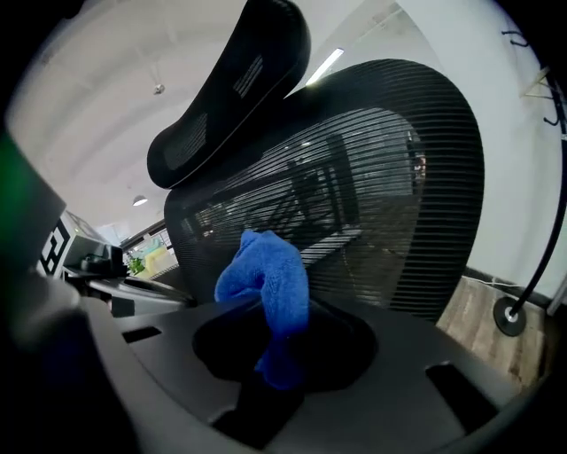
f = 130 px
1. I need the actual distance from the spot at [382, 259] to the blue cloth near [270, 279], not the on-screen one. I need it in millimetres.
97 mm
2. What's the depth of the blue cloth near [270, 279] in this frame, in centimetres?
8.2 cm
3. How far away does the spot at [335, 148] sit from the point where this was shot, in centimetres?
10.1 cm
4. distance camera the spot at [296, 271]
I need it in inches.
3.3 in
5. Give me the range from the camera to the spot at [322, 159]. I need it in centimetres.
10.8 cm
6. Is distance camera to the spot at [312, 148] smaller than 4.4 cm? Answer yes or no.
no
